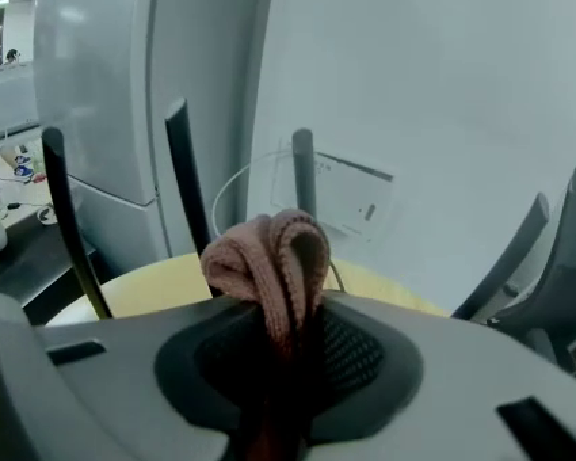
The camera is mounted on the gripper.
quick check: the yellow tabletop near [149, 289] or the surface at [210, 39] closer to cam?
Answer:
the yellow tabletop near [149, 289]
If I'm looking through this camera, how far away is the surface at [396, 156]? Use inches. Roughly is fine.
Answer:
17 in
How much distance separates the camera from the pink knitted cloth near [267, 256]? Use inches. Roughly is fine.
Answer:
3 in
What's the range from the camera to the surface at [107, 231]? Use inches. Roughly is fine.
Answer:
19 in
What's the z-distance of the surface at [362, 124] from the camera? Use inches. Roughly is fine.
Answer:
16 in
